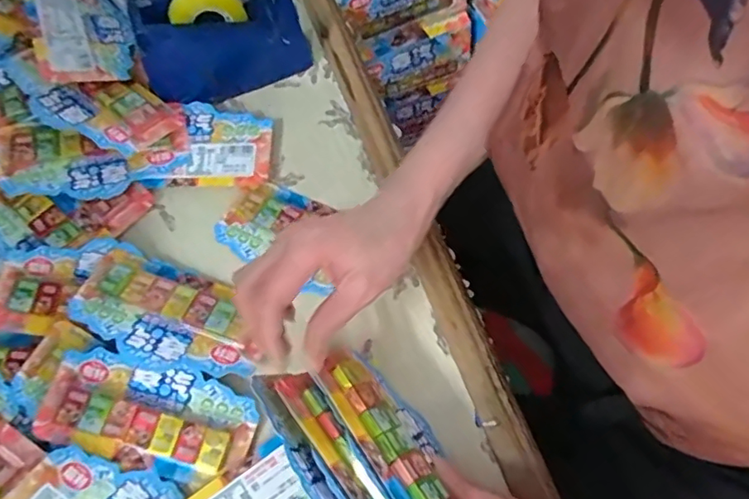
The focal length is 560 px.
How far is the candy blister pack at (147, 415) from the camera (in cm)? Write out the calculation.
Opposite edges: (51, 385), (252, 445)
True size ≈ 14.6 cm
Size in the image = √((252 - 51)² + (445 - 385)²) = 210 px
Distance = focal length × true size / size in the image = 560 × 14.6 / 210 = 38.9 cm
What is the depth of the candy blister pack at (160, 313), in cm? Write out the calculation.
Opposite edges: (69, 300), (255, 371)
True size ≈ 14.6 cm
Size in the image = √((255 - 69)² + (371 - 300)²) = 199 px
Distance = focal length × true size / size in the image = 560 × 14.6 / 199 = 41.1 cm
